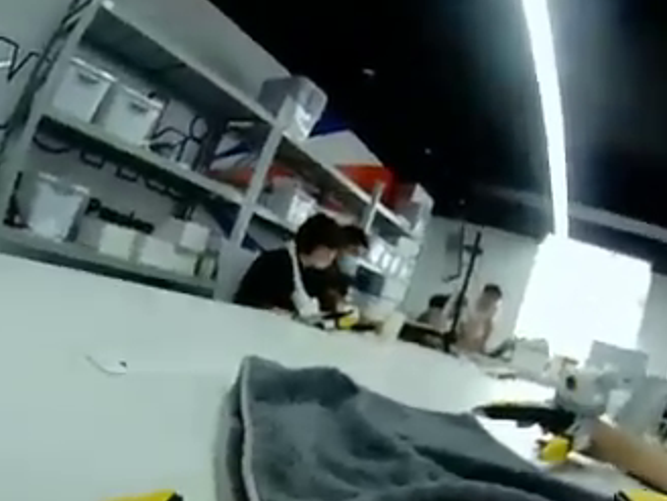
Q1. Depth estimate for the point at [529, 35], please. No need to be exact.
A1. 2.43 m

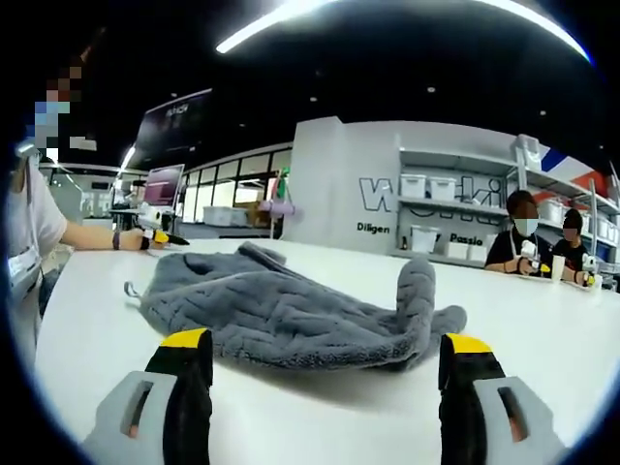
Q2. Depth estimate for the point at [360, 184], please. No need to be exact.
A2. 2.80 m

